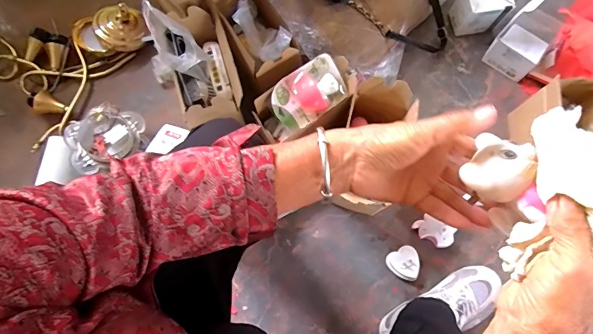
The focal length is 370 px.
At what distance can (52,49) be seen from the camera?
2.841ft

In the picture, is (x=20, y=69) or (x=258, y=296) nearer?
(x=258, y=296)

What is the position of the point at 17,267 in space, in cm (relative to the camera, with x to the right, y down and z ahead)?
(-14.7, 5.3, 19.6)

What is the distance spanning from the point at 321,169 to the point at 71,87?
2.750 feet

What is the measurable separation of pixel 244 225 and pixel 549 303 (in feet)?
0.726

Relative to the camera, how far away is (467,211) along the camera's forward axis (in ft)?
1.059

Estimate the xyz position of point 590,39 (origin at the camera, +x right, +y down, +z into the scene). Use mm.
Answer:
(659, -285, 836)

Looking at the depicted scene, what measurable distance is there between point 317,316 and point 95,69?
76.3 centimetres

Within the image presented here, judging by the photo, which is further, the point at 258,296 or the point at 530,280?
the point at 258,296

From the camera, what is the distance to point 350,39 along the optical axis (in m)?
0.811

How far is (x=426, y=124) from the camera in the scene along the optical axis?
28.3 centimetres

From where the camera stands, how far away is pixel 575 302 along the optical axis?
9.16 inches

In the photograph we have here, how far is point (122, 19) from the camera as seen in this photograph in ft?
2.908

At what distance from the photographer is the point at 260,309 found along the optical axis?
744 mm

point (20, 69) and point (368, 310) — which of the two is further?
point (20, 69)

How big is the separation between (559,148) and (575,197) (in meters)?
0.038

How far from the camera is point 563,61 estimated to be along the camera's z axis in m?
0.839

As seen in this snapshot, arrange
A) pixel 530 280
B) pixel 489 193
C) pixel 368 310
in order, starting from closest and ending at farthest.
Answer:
1. pixel 530 280
2. pixel 489 193
3. pixel 368 310

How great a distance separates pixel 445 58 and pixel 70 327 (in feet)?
3.041

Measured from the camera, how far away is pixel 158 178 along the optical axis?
0.297m

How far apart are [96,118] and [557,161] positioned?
30.45 inches

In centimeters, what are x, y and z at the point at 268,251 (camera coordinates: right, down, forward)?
(-5.9, 17.6, 77.3)

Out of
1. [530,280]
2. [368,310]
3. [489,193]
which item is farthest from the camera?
[368,310]
